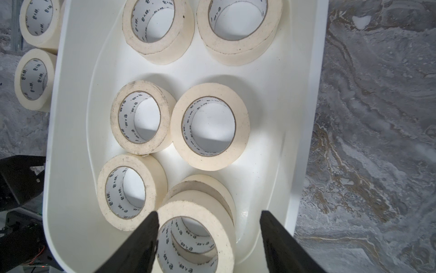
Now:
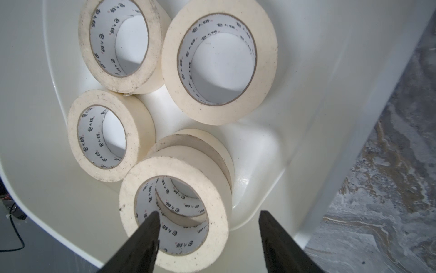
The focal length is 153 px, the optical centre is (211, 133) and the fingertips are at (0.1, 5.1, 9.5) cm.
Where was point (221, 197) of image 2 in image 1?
[224, 228]
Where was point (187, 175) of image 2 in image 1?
[196, 213]
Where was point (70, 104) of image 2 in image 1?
[100, 168]
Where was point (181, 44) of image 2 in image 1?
[183, 117]
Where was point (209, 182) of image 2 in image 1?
[213, 216]
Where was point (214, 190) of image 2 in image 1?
[218, 222]
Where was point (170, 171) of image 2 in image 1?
[183, 212]
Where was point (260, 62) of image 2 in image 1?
[238, 123]
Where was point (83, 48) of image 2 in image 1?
[113, 126]
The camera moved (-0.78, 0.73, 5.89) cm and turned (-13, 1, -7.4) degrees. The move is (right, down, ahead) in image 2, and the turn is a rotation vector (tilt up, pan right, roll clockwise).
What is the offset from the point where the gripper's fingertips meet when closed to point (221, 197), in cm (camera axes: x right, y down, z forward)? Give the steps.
Same point in image 1: (224, 228)
Lens distortion: small, but non-square pixels can throw off triangulation
Depth by eye ~ 13.7 cm
Right of the camera ~ 1.0 cm
Down from the camera ~ 5.4 cm
Offset = (right, down, depth) - fingertips = (1.0, 5.4, 13.7) - (0.1, 5.1, 9.5) = (0.9, 0.3, 4.2) cm
Between the fingers? no
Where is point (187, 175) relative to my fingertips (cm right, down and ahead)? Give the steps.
Same point in image 1: (196, 213)
Lens distortion: small
With the camera's turn undone = (196, 213) rotated by (13, -1, 7.4) degrees = (187, 171)
Shift in y = 171 - 175 = -4 px, too small to triangulate
Depth by eye ~ 13.9 cm
Right of the camera ~ -2.1 cm
Down from the camera ~ 3.5 cm
Offset = (right, down, depth) - fingertips = (-2.1, 3.5, 13.9) - (0.1, 5.1, 9.5) = (-2.2, -1.6, 4.4) cm
Between the fingers? no
